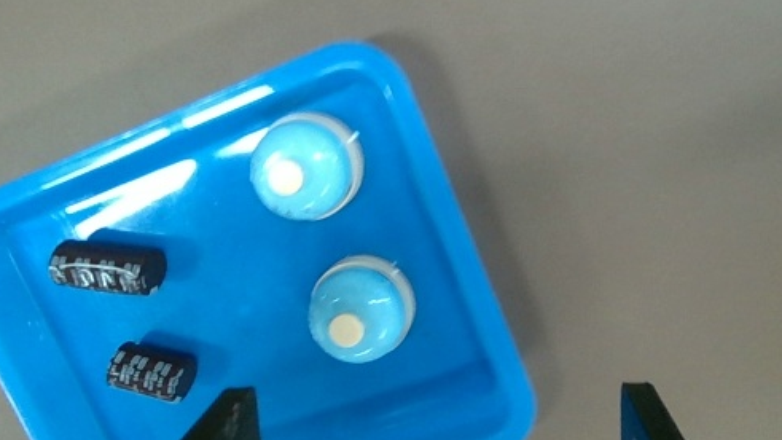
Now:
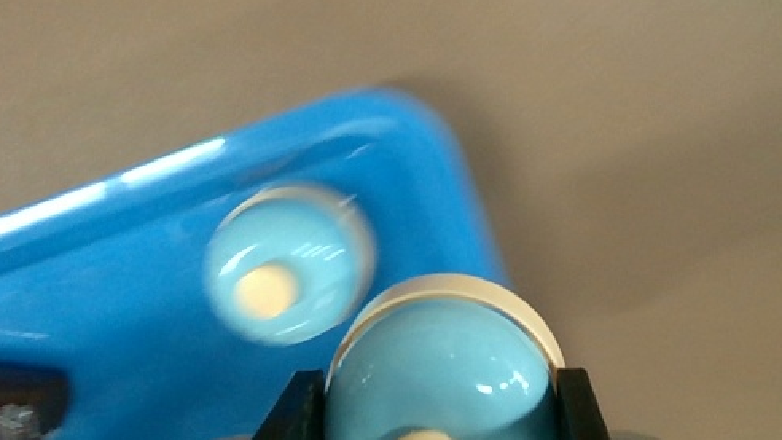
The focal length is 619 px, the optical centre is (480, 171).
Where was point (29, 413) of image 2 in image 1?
[139, 270]
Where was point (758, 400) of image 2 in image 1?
[649, 266]
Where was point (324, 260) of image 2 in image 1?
[326, 162]
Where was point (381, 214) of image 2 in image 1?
[367, 133]
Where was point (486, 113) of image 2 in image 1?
[436, 59]
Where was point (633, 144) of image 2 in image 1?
[540, 76]
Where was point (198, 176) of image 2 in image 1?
[242, 107]
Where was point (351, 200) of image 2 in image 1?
[346, 123]
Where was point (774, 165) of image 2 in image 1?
[646, 87]
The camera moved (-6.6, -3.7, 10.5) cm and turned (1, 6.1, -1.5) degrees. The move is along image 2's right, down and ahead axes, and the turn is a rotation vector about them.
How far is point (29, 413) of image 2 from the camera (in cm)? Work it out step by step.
In image 1: (139, 270)
Lens distortion: small
Without the rotation = (139, 270) rotated by (-1, -6.1, 1.5) degrees = (43, 278)
Disparity in y = 278 - 413 = -135 px
Pixels from centre = 278 - 171 = 107 px
Depth = (focal length × move down - pixels from centre × move ahead) / disparity = (619 × (-3.7) - 107 × 10.5) / (-135) = (-2290.3 - 1123.5) / (-135) = -3413.8 / (-135) = 25.3 cm
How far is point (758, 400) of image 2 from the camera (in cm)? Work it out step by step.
In image 1: (649, 266)
Lens distortion: small
Without the rotation = (649, 266) rotated by (-1, -6.1, 1.5) degrees = (578, 278)
Disparity in x = 578 - 758 = -180 px
Pixels from centre = 578 - 480 = 98 px
Depth = (focal length × move right - pixels from centre × move ahead) / disparity = (619 × (-6.6) - 98 × 10.5) / (-180) = (-4085.4 - 1029) / (-180) = -5114.4 / (-180) = 28.4 cm
